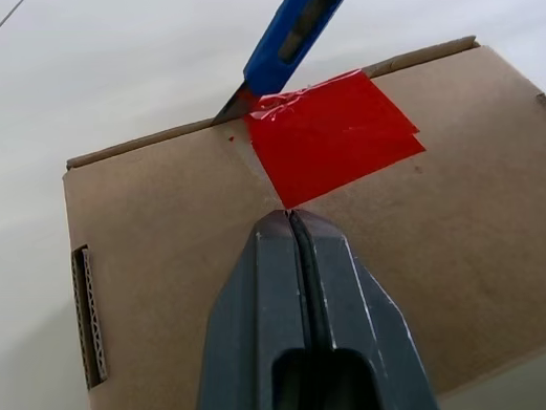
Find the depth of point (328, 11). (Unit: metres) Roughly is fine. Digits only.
0.10

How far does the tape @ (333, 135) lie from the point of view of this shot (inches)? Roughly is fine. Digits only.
5

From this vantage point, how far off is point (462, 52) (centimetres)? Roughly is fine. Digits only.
15

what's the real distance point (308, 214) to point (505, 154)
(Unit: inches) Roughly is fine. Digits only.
3

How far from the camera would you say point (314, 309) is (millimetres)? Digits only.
62

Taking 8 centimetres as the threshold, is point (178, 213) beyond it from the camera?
yep

